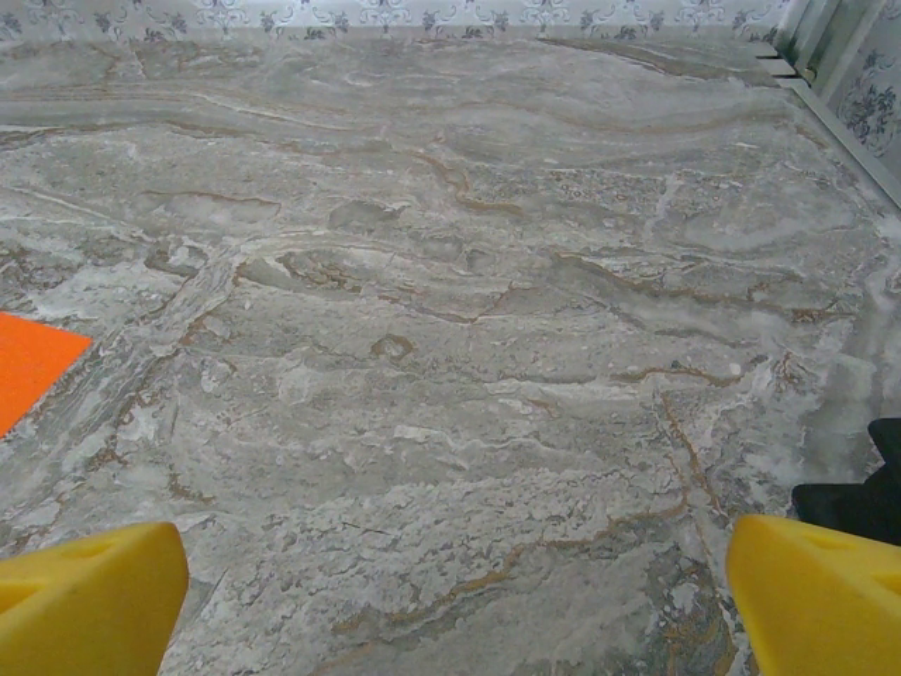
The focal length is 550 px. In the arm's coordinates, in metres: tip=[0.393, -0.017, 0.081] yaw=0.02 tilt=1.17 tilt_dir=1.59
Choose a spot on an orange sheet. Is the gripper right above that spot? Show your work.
Orange sheet: at (38, 352)
Where the gripper would land: (455, 641)
Error right in the image ≈ -0.150 m
Error up in the image ≈ 0.093 m
Image right, in the arm's axes = (cos(yaw), sin(yaw)) = (cos(0.02), sin(0.02)) = (1.000, 0.020)
Image up, in the arm's axes = (-sin(yaw), cos(yaw)) = (-0.020, 1.000)
Move = error right × image right + error up × image up = -0.150 × (1.000, 0.020) + 0.093 × (-0.020, 1.000) = (-0.152, 0.090) m
Goal = tip + move = (0.393, -0.017) + (-0.152, 0.090) = (0.241, 0.073) m
Length of the move = √((-0.152)² + 0.090²) = 0.177 m
Lined up (within 0.02 m)? 0.177 ≥ 0.02, so no
